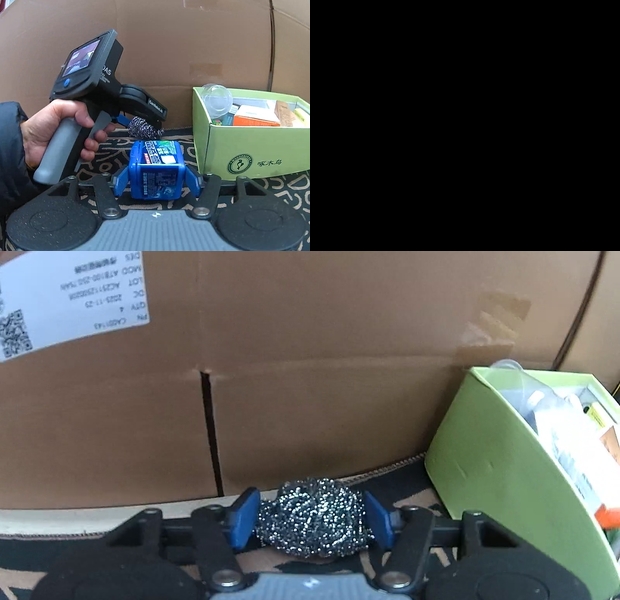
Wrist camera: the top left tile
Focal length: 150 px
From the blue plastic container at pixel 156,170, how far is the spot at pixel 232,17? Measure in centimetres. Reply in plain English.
Measured in 3D, the distance from the blue plastic container at pixel 156,170 to the spot at pixel 232,17 is 29.0 centimetres.
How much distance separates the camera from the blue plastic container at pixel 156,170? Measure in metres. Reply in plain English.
The camera sees the blue plastic container at pixel 156,170 at a depth of 0.119 metres.
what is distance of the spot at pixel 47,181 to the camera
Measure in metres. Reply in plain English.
In camera coordinates, the spot at pixel 47,181 has a depth of 0.106 metres.
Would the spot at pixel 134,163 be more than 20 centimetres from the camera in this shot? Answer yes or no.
No
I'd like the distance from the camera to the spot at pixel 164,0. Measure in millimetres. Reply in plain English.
The depth of the spot at pixel 164,0 is 205 millimetres.
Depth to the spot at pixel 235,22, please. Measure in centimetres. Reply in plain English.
The spot at pixel 235,22 lies at roughly 20.8 centimetres from the camera.
